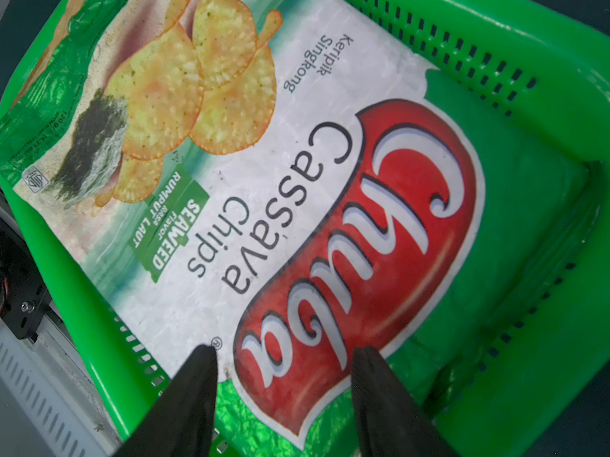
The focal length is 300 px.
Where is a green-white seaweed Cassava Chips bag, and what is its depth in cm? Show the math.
Pixel: (293, 202)
Opposite edges: (154, 357), (382, 29)
Apparent span = sqrt((382 - 154)^2 + (357 - 29)^2) = 399 px
Real span ≈ 18.4 cm
Distance = focal length * real span / apparent span = 300 * 18.4 / 399 = 13.8 cm
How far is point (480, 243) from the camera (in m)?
0.119
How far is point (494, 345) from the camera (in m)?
0.125
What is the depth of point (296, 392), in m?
0.128
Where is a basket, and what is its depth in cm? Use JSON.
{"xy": [551, 74], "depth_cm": 13.3}
